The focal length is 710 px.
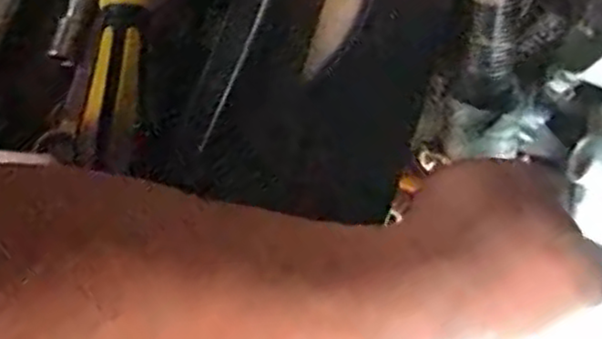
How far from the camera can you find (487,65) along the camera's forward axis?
0.40 metres

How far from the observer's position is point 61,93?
0.35 m

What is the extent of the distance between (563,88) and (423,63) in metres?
0.15

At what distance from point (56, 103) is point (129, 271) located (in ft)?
0.55

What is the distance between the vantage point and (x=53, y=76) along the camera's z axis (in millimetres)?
347

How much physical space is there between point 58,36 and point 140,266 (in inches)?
7.02

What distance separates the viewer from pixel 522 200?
1.001 feet

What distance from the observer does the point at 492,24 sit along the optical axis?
1.269ft

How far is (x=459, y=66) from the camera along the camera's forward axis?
1.333ft

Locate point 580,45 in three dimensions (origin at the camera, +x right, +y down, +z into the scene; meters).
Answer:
(0.168, -0.077, 0.455)

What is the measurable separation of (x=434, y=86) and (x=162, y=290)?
250 mm

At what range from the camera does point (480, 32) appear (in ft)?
1.29

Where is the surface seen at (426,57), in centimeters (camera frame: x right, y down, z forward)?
(7.0, -6.4, 41.0)

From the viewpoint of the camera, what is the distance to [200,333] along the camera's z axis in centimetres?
21.3

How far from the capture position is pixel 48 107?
345 mm

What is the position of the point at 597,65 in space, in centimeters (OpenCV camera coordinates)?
(17.6, -6.4, 45.2)

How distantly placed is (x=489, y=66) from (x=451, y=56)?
2.1 cm
